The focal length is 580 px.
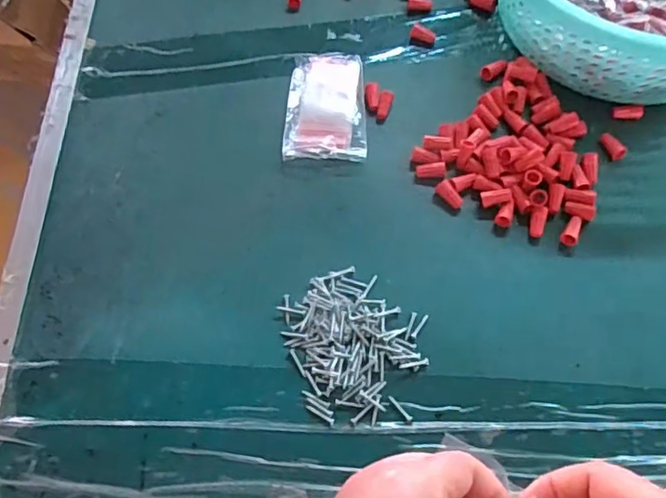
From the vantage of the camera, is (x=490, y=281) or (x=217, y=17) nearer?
(x=490, y=281)

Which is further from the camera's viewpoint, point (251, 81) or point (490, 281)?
point (251, 81)

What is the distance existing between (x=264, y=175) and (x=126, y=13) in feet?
0.766

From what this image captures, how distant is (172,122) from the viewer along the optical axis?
48.5 cm

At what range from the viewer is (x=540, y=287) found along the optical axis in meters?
0.418

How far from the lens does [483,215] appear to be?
44.2cm

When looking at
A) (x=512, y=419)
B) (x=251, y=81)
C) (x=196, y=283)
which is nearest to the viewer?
(x=512, y=419)

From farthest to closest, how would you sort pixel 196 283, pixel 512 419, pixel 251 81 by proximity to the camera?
pixel 251 81 > pixel 196 283 > pixel 512 419

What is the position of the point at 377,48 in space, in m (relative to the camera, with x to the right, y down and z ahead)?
(0.039, -0.177, 0.512)

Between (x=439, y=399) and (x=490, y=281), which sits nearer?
(x=439, y=399)

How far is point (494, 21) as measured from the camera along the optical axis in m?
0.529

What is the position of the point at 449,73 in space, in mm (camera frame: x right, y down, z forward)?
(102, -154, 507)

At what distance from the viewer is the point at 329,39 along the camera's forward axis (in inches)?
20.46

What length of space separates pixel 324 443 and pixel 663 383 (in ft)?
0.756

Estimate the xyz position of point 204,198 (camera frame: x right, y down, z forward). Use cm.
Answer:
(-10.0, -3.9, 45.1)

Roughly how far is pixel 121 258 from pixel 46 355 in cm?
8.4

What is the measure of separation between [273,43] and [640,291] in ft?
1.201

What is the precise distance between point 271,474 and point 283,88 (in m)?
0.304

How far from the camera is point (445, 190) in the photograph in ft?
1.458

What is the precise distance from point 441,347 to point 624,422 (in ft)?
0.413

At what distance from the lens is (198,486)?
14.39 inches

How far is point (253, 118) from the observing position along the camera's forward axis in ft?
1.568

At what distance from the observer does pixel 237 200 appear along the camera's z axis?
449 mm
